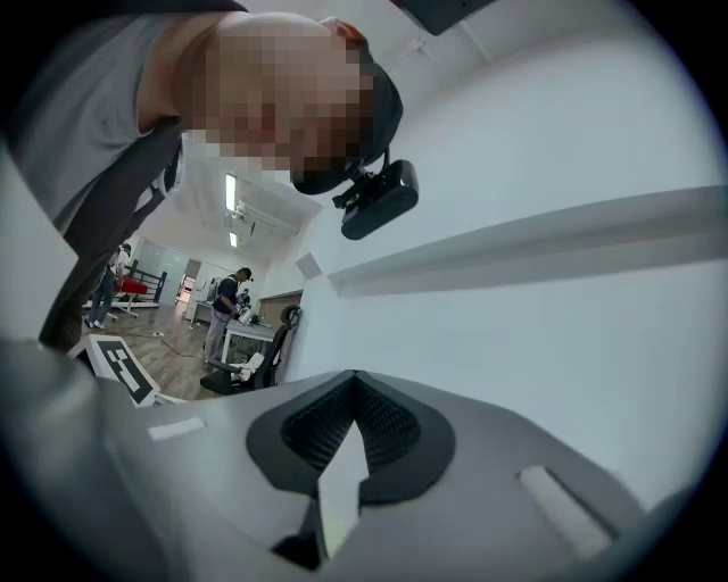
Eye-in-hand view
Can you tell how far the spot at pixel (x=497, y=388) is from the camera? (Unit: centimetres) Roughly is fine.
approx. 46 cm
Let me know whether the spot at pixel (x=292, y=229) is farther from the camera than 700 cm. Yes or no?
no
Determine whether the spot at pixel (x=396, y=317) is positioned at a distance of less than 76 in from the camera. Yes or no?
yes
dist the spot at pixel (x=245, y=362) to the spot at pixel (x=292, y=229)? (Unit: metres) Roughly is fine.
approx. 3.08 m
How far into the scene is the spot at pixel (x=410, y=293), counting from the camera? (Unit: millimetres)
approx. 926 mm
